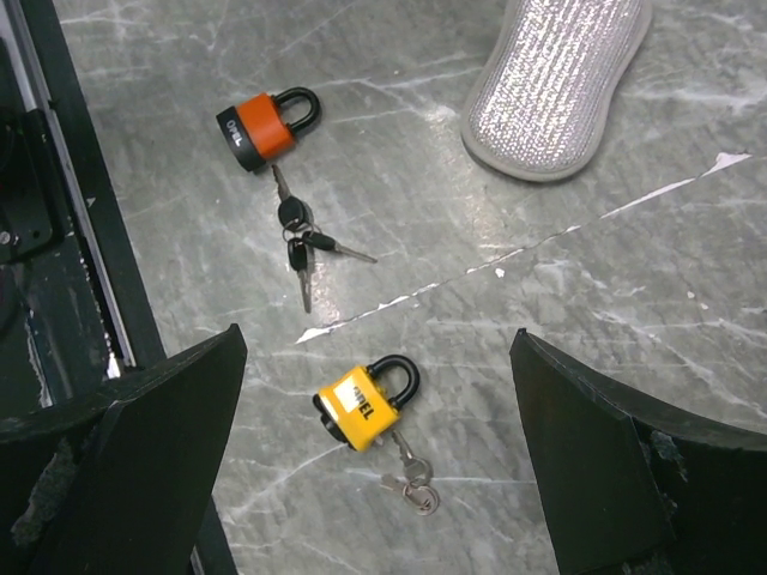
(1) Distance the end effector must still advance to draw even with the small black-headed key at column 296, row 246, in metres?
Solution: 0.151 metres.
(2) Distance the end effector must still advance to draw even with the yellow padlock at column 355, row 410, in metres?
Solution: 0.051 metres.
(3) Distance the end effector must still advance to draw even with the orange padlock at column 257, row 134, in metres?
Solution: 0.215 metres.
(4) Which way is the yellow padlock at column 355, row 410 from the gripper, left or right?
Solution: Left.
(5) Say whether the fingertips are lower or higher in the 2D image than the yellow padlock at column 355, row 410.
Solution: Higher.
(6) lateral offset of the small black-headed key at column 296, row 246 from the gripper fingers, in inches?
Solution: 2.5 inches to the left.
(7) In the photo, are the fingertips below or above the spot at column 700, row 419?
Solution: Above.
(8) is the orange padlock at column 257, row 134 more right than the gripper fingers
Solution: Nope.
